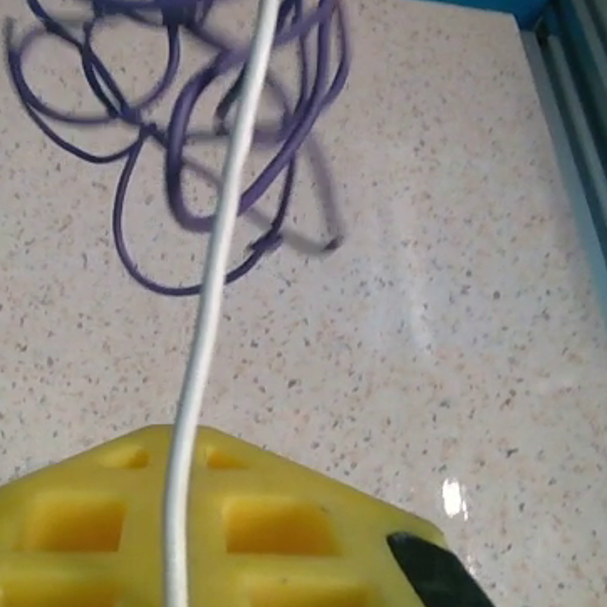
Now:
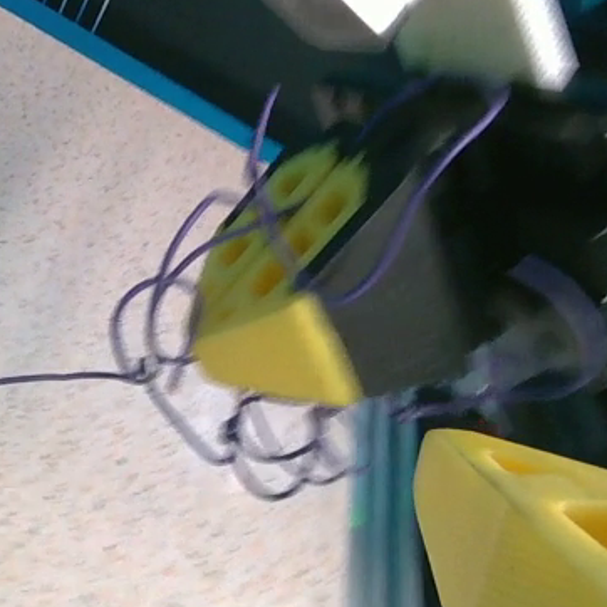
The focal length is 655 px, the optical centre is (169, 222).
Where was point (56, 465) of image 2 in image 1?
hidden
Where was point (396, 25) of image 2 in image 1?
moved
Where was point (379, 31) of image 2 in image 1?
moved
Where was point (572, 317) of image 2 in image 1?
out of view
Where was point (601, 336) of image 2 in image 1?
out of view
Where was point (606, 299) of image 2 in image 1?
out of view
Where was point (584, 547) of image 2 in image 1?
on the gripper
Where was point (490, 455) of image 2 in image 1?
on the gripper
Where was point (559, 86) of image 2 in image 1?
out of view
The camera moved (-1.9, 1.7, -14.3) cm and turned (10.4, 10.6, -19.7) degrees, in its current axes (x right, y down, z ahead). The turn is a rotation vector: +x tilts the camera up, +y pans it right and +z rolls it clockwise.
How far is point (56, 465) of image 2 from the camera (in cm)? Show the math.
In image 1: hidden, so can't triangulate
Depth: about 34.8 cm
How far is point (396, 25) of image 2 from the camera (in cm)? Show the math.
In image 1: it moved, so can't triangulate
Depth: about 14.1 cm
